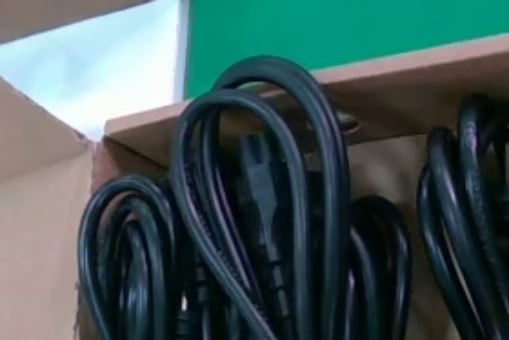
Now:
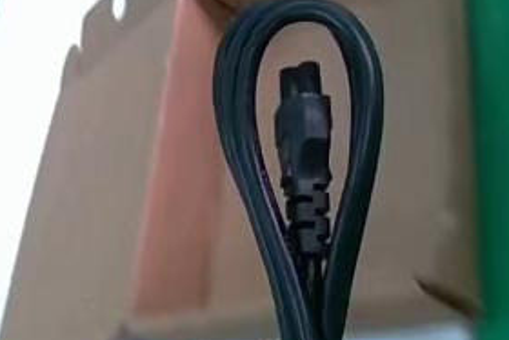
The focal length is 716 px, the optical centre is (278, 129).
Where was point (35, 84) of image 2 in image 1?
out of view
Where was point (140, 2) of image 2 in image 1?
out of view
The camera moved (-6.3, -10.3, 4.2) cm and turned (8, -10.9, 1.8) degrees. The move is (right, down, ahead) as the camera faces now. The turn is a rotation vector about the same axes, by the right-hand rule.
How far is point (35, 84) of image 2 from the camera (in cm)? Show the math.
Match in image 1: out of view, so can't triangulate
Depth ≈ 69.8 cm
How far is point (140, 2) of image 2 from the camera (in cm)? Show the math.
Match in image 1: out of view, so can't triangulate
Depth ≈ 52.9 cm
